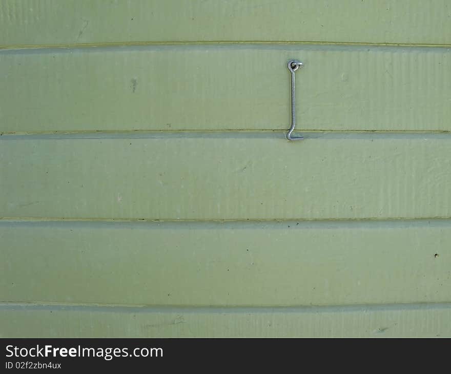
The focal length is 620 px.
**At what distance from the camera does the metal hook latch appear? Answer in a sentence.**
Relative to the camera, the metal hook latch sits at a depth of 80.1 cm.

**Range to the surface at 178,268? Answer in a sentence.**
In this image, the depth of the surface at 178,268 is roughly 82.1 cm.

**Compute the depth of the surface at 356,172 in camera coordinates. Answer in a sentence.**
In this image, the depth of the surface at 356,172 is roughly 81.5 cm.

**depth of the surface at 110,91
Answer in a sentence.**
The camera depth at the surface at 110,91 is 81.1 cm.

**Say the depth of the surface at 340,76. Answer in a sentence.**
The surface at 340,76 is at a depth of 80.9 cm.

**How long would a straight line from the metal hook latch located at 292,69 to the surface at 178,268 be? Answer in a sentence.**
Going straight from the metal hook latch located at 292,69 to the surface at 178,268 covers 30.3 cm.

